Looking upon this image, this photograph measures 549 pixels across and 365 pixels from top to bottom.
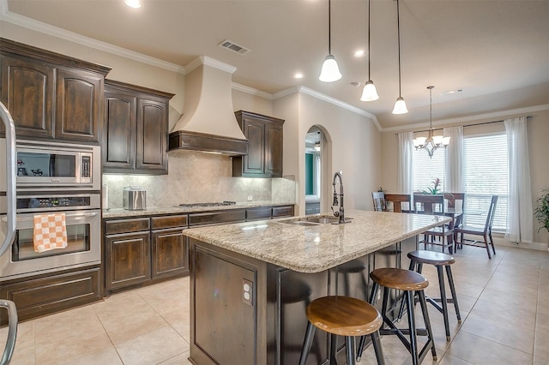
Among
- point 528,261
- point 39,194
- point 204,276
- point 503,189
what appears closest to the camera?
point 204,276

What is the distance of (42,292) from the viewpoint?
2590mm

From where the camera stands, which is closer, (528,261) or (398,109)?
(398,109)

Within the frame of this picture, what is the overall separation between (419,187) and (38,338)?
7.28 meters

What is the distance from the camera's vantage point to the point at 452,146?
245 inches

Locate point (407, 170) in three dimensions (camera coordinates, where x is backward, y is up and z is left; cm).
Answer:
(-686, 31, -333)

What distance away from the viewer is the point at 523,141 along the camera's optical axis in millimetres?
5289

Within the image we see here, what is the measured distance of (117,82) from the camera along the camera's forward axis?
3.28 meters

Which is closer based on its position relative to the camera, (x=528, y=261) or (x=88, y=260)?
(x=88, y=260)

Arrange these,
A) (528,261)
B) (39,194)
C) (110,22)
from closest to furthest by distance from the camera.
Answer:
(39,194) < (110,22) < (528,261)

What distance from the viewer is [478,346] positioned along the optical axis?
216 cm

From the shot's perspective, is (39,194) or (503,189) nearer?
(39,194)

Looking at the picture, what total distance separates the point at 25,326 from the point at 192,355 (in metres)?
1.69

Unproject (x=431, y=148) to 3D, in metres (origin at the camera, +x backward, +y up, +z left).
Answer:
(-6.52, 0.81, -3.74)

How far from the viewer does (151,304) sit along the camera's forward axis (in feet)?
9.47

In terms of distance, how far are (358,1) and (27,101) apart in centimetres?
329

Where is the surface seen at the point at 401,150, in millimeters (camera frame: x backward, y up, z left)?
(-6988, 824, -3262)

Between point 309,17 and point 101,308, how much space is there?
373cm

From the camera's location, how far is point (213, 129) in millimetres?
4012

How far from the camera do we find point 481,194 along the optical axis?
19.3 feet

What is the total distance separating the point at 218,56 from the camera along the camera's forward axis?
152 inches

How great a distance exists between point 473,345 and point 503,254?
366 cm

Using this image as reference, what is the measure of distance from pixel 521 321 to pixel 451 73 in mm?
3588
